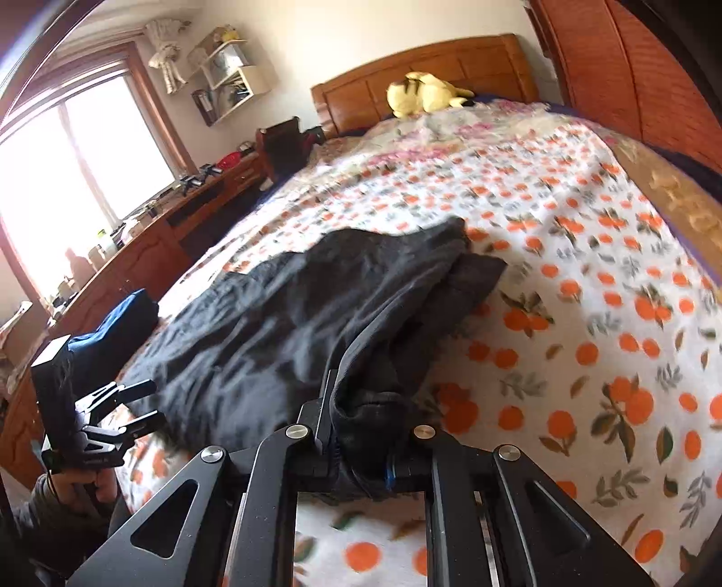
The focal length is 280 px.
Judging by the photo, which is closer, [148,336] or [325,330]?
[325,330]

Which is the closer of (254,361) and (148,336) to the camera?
(254,361)

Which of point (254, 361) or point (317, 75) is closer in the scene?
point (254, 361)

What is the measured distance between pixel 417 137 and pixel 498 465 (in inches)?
51.51

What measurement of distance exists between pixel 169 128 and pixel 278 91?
2.698ft

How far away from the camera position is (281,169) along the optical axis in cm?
127.1

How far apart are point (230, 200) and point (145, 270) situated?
701 mm

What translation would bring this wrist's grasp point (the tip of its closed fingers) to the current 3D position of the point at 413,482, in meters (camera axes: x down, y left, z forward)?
(0.011, -0.014, -0.063)

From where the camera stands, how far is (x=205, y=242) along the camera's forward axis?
1.35 meters

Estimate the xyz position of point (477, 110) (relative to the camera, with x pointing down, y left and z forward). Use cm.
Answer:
(-94.1, -55.8, 99.6)

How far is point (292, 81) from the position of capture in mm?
1405

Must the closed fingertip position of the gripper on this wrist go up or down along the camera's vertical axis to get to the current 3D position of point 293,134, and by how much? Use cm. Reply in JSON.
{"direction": "up", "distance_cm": 101.8}

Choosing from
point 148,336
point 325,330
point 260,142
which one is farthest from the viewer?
point 260,142

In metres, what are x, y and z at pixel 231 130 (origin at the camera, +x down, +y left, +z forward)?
(-1.431, 1.032, 1.745)

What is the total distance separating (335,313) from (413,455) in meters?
0.18

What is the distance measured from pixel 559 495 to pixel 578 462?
10.4 centimetres

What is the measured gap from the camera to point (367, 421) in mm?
78

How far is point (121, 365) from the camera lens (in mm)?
448

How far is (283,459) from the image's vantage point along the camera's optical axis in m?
0.07

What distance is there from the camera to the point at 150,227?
3.331ft

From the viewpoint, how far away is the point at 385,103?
132.5 cm

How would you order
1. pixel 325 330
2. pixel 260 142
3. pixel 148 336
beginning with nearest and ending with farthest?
1. pixel 325 330
2. pixel 148 336
3. pixel 260 142

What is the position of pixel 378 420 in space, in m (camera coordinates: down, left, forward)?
(0.033, -0.005, 0.078)

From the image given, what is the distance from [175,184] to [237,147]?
642 mm

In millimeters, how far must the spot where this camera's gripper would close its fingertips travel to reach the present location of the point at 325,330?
107

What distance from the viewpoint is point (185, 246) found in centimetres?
124.4

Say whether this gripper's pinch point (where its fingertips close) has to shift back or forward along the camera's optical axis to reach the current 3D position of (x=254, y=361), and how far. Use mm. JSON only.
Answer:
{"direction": "forward", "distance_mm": 106}
